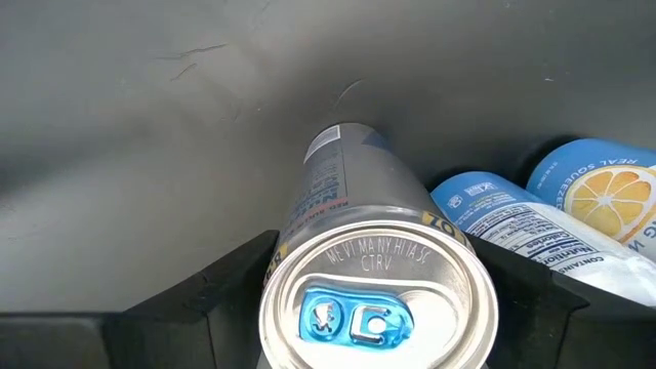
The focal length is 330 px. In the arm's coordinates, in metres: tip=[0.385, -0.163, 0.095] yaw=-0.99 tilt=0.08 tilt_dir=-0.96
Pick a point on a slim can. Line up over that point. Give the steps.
Slim can: at (374, 292)
Spot straight below the gripper: (361, 246)
Offset right in the image: about -0.005 m (measured parallel to the ground, though from here the point appears right of the landing spot)
Offset up in the image: about 0.011 m (measured parallel to the ground, though from here the point appears below the landing spot)
Image right, in the arm's axes = (cos(yaw), sin(yaw)) = (cos(-0.99), sin(-0.99)) = (0.549, -0.836)
Image up, in the arm's axes = (-sin(yaw), cos(yaw)) = (0.836, 0.549)
Move = offset right * image right + offset up * image up = -0.005 * (0.549, -0.836) + 0.011 * (0.836, 0.549) = (0.006, 0.010) m
Goal = tip + move = (0.385, -0.163) + (0.006, 0.010) = (0.391, -0.153) m
Length of the move = sqrt(0.006^2 + 0.010^2) = 0.012 m
Lined up to begin with (within 0.02 m)? 0.012 < 0.02, so yes
